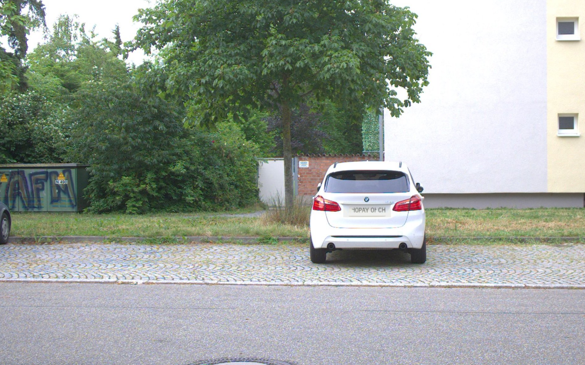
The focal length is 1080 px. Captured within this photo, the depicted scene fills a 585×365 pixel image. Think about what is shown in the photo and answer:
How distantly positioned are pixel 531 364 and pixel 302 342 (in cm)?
184

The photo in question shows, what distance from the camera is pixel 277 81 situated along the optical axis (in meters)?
22.1

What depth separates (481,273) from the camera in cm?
1557

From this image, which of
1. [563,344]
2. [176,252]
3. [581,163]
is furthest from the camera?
[581,163]

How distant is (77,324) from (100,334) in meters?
0.71

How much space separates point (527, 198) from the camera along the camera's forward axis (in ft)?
104

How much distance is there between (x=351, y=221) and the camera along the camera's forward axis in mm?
16136

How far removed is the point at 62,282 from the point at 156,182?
560 inches

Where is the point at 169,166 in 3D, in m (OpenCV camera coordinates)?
(-3.30, -0.44, 28.98)

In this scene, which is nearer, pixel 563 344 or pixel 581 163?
pixel 563 344

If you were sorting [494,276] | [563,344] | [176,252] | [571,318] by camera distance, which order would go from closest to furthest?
1. [563,344]
2. [571,318]
3. [494,276]
4. [176,252]

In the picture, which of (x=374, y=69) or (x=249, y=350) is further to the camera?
(x=374, y=69)

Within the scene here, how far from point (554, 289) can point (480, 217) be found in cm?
1199

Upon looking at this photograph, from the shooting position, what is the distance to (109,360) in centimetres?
785

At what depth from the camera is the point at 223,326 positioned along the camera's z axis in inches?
375

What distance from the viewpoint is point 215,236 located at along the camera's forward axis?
802 inches

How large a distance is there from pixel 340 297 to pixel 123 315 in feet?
9.52

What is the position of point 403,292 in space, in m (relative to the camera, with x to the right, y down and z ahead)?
(1.35, 1.33, 13.15)

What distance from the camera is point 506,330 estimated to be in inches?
370

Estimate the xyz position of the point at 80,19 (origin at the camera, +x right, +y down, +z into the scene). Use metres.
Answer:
(-12.10, -9.24, 61.59)

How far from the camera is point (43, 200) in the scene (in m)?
30.4

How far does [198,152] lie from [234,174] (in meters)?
1.25

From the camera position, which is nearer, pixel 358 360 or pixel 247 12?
pixel 358 360
